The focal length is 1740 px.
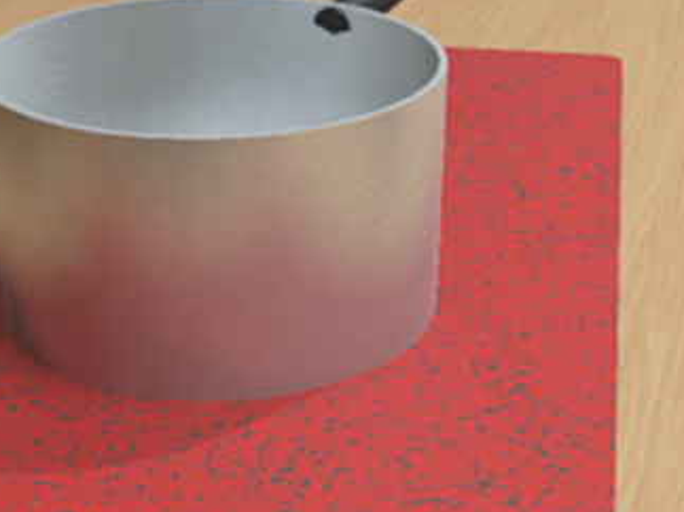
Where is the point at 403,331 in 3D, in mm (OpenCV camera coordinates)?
(26, 32, 748)

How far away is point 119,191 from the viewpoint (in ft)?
2.228

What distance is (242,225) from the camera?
0.681 meters

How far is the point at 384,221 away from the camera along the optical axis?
0.713m

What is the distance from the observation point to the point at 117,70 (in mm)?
842

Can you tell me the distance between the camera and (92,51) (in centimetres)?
83.0

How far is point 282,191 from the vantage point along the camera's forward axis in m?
0.679

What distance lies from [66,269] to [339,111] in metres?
0.194

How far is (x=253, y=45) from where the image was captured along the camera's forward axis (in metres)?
0.852

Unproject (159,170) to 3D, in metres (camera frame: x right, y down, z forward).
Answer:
(-0.069, -0.033, 0.671)

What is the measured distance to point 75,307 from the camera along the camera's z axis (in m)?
0.713

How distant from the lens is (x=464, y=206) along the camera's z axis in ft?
2.959

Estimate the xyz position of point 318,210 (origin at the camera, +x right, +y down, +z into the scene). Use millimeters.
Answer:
(-9, -18, 689)
